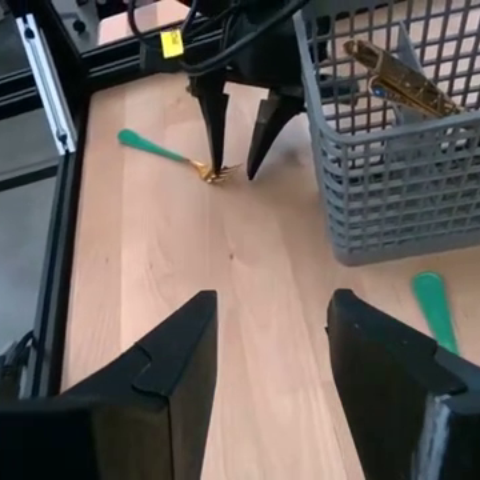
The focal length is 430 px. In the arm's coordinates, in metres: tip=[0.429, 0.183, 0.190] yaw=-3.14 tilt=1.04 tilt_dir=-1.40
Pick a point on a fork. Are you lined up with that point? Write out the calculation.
Fork: pixel (131, 139)
Spot straight below the gripper: (342, 460)
Offset right in the picture ≈ -0.176 m
Offset up in the picture ≈ 0.319 m
Picture right, in the arm's axes = (cos(yaw), sin(yaw)) = (cos(-3.14), sin(-3.14)) = (-1.000, -0.002)
Picture up, in the arm's axes = (-sin(yaw), cos(yaw)) = (0.002, -1.000)
Move = offset right × picture right + offset up × picture up = -0.176 × (-1.000, -0.002) + 0.319 × (0.002, -1.000) = (0.177, -0.319) m
Goal = tip + move = (0.429, 0.183) + (0.177, -0.319) = (0.606, -0.136) m
Length of the move = √(0.177² + (-0.319)²) = 0.365 m
Lined up (within 0.02 m)? 0.365 ≥ 0.02, so no
